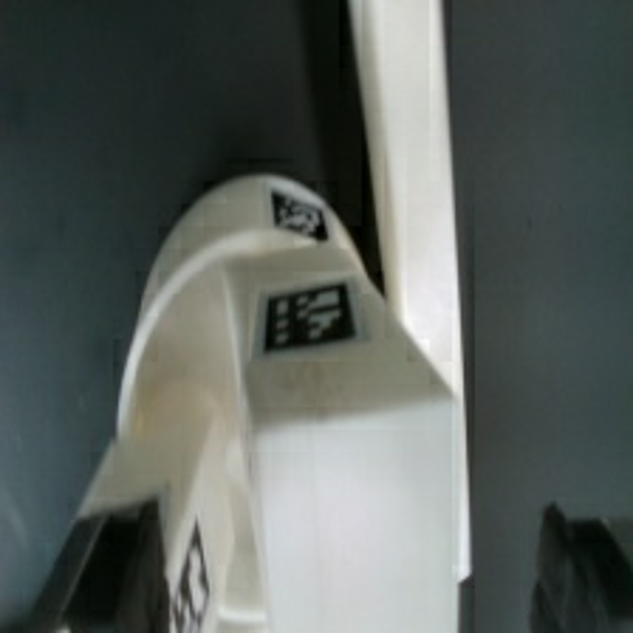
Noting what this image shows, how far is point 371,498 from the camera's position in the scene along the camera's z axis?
0.079 meters

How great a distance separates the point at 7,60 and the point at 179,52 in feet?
0.179

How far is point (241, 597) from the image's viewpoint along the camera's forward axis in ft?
0.621

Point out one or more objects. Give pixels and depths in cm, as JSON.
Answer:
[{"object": "legs", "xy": [298, 425], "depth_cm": 7.6}]

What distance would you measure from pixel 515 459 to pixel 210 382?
15.3 cm

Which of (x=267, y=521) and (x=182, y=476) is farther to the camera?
(x=182, y=476)

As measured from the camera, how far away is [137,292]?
6.77 inches

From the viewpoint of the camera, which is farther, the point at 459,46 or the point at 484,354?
the point at 484,354

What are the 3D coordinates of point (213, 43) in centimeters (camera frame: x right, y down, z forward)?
(-3.7, -5.1, 15.3)

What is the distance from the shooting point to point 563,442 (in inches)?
9.00

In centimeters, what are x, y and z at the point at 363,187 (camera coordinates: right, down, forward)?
(1.7, -2.7, 17.5)

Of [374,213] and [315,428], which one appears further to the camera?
[374,213]

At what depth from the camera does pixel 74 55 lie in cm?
14.7

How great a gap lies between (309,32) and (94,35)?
0.232 ft

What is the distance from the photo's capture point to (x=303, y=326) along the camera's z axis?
10.0 centimetres

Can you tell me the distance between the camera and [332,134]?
0.167m

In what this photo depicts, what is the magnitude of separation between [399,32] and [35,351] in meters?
0.149

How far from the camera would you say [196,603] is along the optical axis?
0.139 metres
